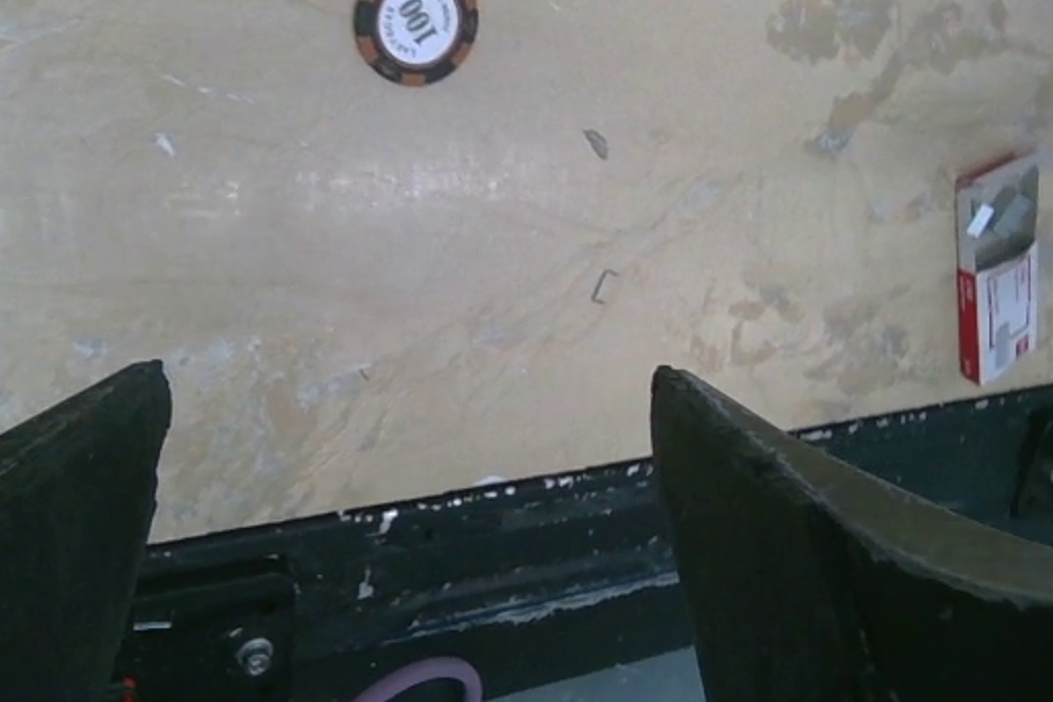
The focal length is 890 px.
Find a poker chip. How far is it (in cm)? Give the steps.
Pixel: (415, 13)
Endpoints: (354, 20), (477, 20)
Apparent size = 477 − 354 = 123 px
True size ≈ 4.0 cm
Distance = focal length × true size / apparent size = 890 × 4.0 / 123 = 28.9 cm
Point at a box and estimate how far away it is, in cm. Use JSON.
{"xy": [1002, 187], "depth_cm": 39.9}
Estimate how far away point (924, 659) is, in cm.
6.5
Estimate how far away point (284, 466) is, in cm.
31.5
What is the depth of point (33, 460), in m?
0.099
